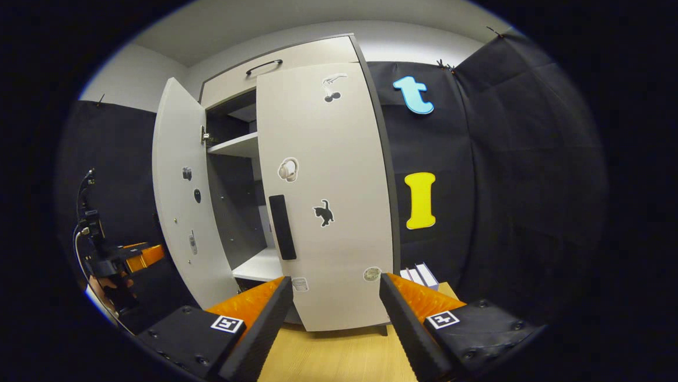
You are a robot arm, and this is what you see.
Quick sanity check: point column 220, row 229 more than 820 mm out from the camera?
no
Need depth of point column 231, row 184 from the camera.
about 572 mm
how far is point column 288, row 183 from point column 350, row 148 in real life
about 151 mm
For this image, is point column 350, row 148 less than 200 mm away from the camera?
no
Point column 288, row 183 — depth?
about 374 mm
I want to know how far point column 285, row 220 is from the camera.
about 362 mm
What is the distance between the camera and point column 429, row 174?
about 881 mm
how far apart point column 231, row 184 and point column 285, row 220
about 347 mm
